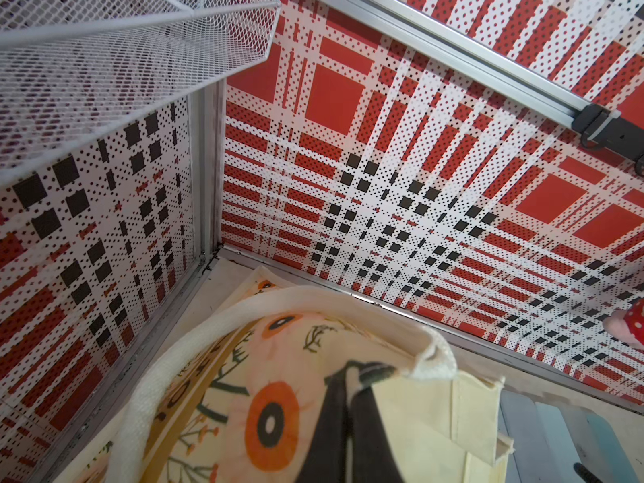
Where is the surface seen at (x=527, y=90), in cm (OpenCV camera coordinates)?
(23.9, -16.4, 29.1)

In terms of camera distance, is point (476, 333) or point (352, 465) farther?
point (476, 333)

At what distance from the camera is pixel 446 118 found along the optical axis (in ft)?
1.171

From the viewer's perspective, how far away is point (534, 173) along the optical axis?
1.232 feet

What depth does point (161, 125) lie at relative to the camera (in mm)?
356

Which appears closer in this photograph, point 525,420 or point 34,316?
point 34,316

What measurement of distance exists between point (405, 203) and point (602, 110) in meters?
0.264

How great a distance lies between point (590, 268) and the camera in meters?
0.461

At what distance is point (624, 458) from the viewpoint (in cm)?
49.2

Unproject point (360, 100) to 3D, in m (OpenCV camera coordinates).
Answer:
(0.054, -0.182, 0.367)

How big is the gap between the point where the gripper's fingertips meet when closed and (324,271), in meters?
0.526

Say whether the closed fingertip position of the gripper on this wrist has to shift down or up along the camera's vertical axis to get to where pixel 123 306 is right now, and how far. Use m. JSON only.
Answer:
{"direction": "down", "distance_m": 0.036}

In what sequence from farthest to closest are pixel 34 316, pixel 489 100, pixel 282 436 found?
pixel 489 100
pixel 34 316
pixel 282 436

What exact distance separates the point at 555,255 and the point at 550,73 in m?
0.312

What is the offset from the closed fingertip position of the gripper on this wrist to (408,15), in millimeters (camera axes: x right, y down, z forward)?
(83, -272, 180)

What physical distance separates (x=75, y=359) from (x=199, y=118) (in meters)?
0.325

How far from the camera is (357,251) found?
563mm

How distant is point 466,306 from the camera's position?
605 millimetres

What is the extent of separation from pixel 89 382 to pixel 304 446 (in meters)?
0.457

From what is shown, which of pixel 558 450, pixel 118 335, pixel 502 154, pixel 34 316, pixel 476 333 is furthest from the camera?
pixel 476 333

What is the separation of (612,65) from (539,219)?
21.5 cm

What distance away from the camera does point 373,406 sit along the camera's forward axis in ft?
0.252

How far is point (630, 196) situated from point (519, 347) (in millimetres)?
428

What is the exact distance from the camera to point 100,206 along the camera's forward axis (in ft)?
1.017

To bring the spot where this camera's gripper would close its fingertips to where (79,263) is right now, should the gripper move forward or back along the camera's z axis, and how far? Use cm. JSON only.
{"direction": "forward", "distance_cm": 21.6}

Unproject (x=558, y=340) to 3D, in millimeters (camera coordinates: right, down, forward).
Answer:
(577, 225, 610)

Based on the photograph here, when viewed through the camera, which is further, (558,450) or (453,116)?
(558,450)
